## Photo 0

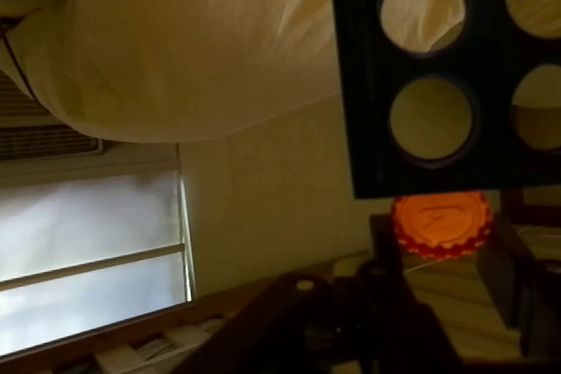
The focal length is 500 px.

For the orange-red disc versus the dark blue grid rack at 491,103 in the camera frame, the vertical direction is down.
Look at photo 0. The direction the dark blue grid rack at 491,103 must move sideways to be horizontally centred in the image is left.
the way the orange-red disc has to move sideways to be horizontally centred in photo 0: left.
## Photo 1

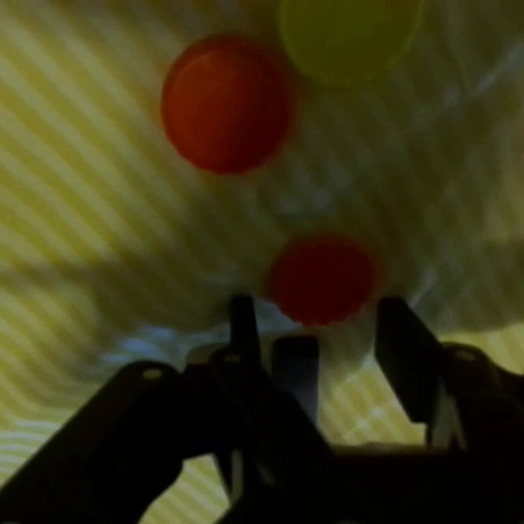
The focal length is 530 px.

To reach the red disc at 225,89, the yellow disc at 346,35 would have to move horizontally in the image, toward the left.
